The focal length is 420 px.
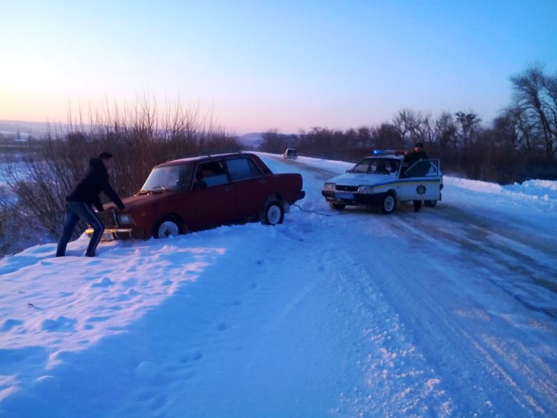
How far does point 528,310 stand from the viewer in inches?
198

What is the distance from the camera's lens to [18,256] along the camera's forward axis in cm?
751

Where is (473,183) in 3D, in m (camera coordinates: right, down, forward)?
(9.71, -1.26, 20.72)

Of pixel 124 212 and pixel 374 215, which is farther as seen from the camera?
pixel 374 215

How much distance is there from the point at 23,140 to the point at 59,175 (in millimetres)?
2095

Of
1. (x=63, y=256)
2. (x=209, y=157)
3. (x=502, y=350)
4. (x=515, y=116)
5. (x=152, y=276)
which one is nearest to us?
(x=502, y=350)

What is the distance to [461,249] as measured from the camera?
7969mm

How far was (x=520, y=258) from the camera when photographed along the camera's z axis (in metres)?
7.37

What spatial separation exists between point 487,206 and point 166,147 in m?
11.4

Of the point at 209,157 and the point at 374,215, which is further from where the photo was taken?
the point at 374,215

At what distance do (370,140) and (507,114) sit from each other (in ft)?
82.1

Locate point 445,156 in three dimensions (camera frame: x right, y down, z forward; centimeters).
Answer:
(1950, -612, 4853)

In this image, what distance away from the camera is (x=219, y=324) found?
4.70 metres

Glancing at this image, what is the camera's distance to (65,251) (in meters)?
7.73

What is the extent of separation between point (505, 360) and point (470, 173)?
3924cm

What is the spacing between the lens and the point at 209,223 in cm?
898

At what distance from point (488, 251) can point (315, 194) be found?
31.6ft

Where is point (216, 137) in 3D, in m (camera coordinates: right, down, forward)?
(-3.57, -4.09, 23.86)

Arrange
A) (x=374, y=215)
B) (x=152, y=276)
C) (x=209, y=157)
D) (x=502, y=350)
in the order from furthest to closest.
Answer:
(x=374, y=215), (x=209, y=157), (x=152, y=276), (x=502, y=350)

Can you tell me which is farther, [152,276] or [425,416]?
[152,276]

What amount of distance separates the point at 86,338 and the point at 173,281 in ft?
6.06

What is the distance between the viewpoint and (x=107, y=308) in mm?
4742

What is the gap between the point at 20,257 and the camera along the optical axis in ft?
24.4
